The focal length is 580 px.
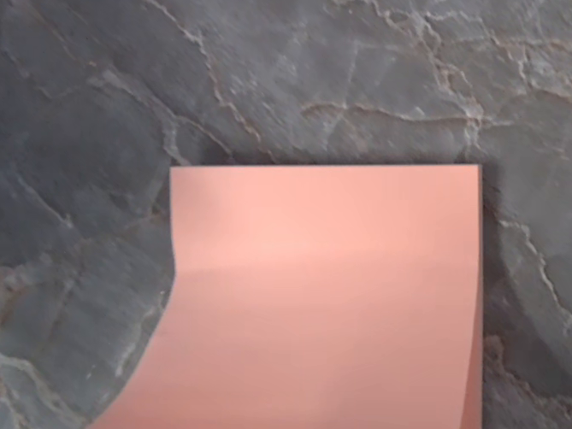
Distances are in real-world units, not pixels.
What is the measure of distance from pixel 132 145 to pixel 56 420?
0.236 ft

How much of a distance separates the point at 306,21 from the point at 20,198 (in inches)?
3.62

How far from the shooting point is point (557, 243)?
0.129 metres

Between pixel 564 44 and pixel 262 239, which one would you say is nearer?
pixel 564 44

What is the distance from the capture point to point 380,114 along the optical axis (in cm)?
14.9

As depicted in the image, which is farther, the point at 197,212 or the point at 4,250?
the point at 4,250

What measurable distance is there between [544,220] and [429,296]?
33 mm

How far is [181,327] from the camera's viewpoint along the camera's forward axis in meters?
0.156

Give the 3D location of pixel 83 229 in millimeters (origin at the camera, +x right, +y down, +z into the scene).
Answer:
(-50, 4, 185)

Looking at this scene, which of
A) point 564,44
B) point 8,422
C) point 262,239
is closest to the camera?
point 564,44

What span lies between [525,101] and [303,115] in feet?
0.191

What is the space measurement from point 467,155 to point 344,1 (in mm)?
50

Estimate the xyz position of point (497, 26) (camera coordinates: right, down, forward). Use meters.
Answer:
(0.052, -0.045, 0.136)

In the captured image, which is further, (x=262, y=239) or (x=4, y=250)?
(x=4, y=250)

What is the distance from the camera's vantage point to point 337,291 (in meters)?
0.147

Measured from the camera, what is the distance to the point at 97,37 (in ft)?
0.603

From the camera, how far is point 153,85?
176 mm

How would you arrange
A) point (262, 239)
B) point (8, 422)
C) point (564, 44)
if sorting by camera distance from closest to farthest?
point (564, 44)
point (262, 239)
point (8, 422)

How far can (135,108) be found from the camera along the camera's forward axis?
7.03 inches

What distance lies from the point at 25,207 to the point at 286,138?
0.250 feet

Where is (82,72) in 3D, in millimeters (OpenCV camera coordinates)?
(-50, -36, 186)

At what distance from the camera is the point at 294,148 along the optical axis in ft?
0.521

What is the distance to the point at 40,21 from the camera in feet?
0.628
